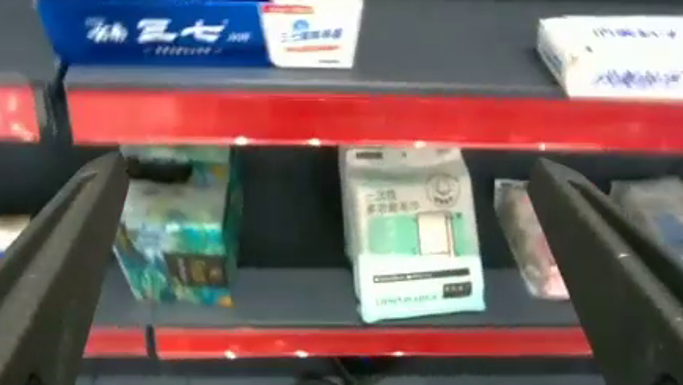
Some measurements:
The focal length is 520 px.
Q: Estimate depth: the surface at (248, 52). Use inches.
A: 15.3 in from the camera.
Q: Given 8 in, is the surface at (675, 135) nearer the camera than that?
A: no
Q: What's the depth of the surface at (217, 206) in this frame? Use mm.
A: Looks like 568 mm.
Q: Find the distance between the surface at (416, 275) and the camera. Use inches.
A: About 28.2 in.
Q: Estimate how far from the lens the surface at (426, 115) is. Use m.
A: The surface at (426, 115) sits about 0.405 m away.
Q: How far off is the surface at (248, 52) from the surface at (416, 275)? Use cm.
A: They're about 43.2 cm apart.
